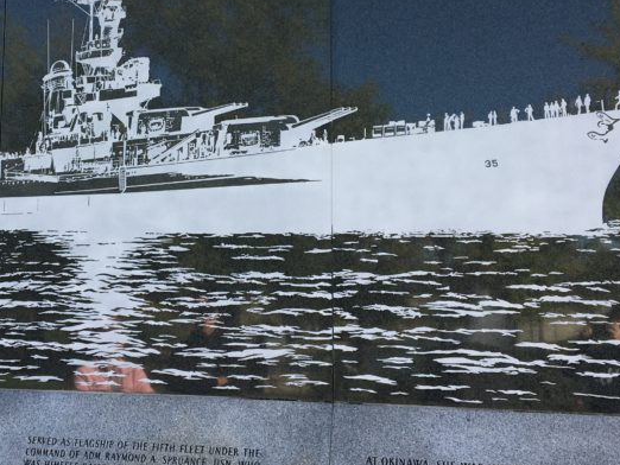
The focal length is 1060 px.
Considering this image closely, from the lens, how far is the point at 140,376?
263 inches

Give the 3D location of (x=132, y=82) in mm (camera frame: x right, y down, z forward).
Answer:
(-1203, -1019, 7078)

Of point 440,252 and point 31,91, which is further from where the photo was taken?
point 31,91

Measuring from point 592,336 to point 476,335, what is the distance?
1.98 feet

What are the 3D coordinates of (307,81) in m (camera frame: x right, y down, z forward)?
(-0.02, -0.95, 6.61)

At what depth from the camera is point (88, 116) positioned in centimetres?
714

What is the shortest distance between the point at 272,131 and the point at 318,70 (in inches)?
18.7

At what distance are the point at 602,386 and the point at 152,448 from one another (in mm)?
2572

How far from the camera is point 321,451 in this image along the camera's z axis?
6.05 m

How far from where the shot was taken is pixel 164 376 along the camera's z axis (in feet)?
21.7

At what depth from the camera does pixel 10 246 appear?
7.23 meters

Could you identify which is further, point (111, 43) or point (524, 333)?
point (111, 43)

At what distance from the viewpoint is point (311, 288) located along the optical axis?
21.0 feet

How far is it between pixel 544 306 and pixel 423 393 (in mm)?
824

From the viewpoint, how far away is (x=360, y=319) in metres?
6.29

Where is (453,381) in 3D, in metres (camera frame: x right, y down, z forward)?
(0.79, 0.82, 6.04)

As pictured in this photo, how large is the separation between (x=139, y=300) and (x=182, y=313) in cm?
33

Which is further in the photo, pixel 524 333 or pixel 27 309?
pixel 27 309

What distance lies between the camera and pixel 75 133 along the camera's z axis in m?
7.18

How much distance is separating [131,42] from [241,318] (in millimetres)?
2086

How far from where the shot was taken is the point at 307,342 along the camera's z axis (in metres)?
6.36
